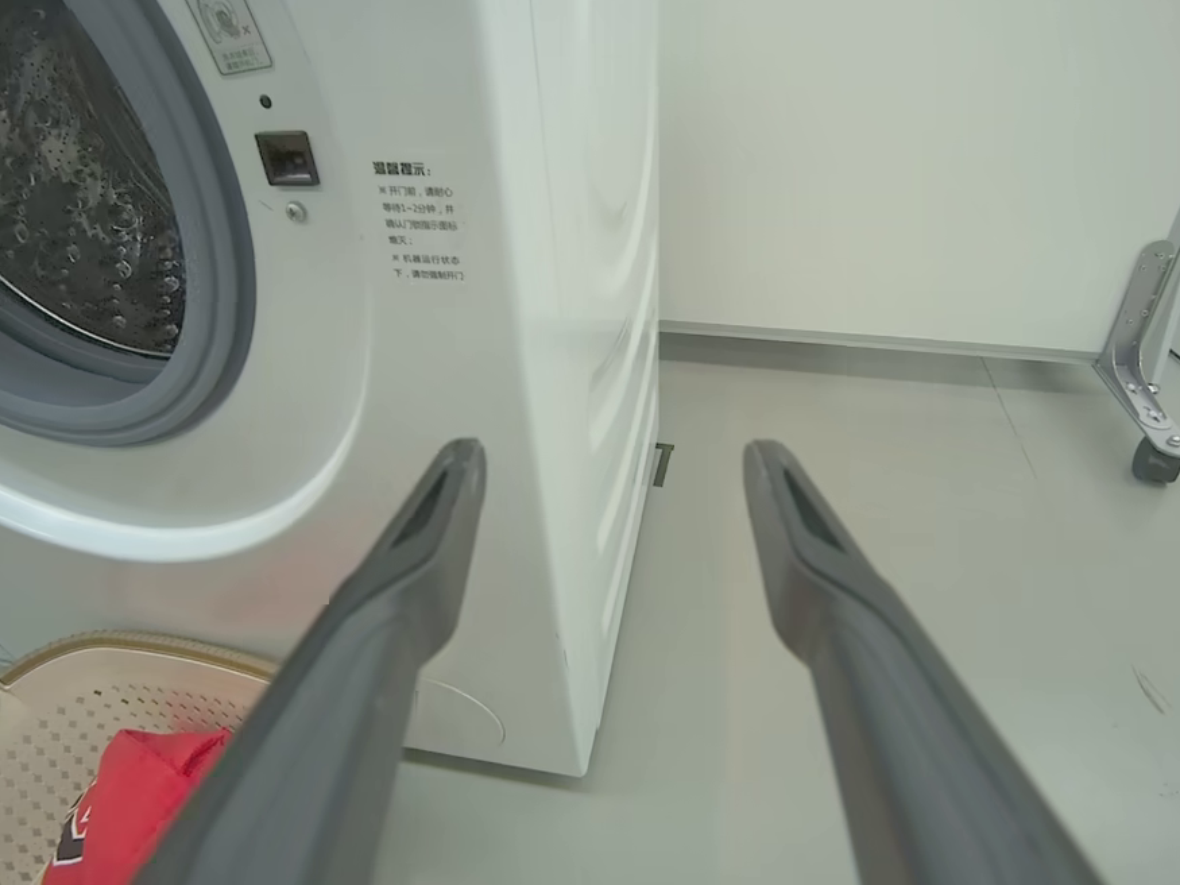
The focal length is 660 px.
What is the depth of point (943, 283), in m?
0.806
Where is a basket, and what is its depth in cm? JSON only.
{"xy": [111, 680], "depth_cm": 45.6}
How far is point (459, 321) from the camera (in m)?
0.261
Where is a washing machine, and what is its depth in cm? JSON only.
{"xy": [189, 174], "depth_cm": 26.1}
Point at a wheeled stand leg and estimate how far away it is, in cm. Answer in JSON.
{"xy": [1165, 448], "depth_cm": 69.3}
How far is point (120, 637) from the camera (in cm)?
44.0
